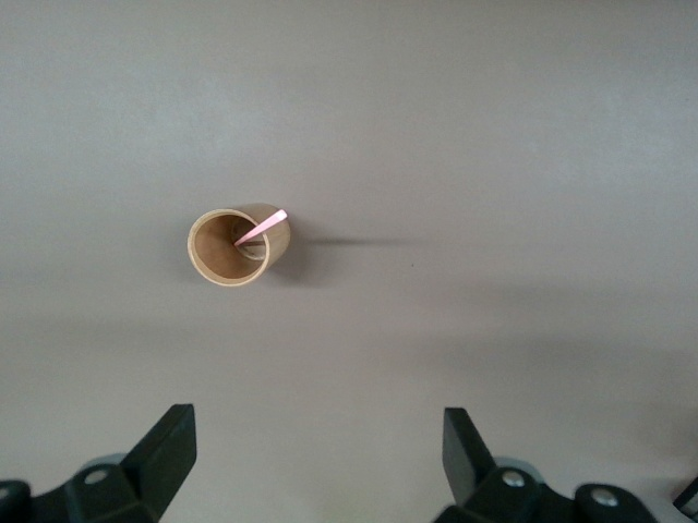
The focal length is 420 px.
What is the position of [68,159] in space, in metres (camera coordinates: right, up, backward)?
(-0.360, 0.132, -0.530)

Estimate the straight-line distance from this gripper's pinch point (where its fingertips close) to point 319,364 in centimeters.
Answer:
42.2

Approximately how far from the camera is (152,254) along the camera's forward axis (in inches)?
21.75

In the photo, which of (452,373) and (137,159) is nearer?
(137,159)

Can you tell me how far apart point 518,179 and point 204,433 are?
0.552 m

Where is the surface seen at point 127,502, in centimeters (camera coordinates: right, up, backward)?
(-4.9, -5.2, -9.1)

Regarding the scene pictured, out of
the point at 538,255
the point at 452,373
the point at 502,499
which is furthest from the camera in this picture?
the point at 452,373

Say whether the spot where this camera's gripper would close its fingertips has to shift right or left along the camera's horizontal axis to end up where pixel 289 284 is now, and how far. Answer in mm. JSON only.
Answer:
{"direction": "left", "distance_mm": 71}

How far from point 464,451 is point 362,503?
23.02 inches

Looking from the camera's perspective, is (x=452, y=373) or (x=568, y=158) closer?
(x=568, y=158)

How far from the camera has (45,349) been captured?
58.5 centimetres

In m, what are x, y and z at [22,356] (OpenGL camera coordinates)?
(-0.463, -0.132, -0.588)

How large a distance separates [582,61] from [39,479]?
0.940 metres

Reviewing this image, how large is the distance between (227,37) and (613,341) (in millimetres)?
624

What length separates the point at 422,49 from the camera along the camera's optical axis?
49.2 cm

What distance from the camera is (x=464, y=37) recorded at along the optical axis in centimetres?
48.8

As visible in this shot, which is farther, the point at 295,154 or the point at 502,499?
the point at 295,154

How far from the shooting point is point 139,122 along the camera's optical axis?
0.518 meters

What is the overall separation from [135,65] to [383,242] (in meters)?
0.370

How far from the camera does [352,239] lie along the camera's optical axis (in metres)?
0.541

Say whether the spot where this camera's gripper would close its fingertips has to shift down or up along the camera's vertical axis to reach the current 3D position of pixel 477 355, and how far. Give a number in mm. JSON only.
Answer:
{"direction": "down", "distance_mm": 65}

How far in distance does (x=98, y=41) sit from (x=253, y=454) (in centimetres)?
57.8

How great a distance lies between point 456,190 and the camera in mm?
524

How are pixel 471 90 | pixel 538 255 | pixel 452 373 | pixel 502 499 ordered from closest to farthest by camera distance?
pixel 502 499
pixel 471 90
pixel 538 255
pixel 452 373

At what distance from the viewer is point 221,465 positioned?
61.6cm

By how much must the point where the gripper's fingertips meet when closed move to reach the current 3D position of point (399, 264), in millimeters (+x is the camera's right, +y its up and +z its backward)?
(73, 58, -381)

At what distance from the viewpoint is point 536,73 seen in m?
0.494
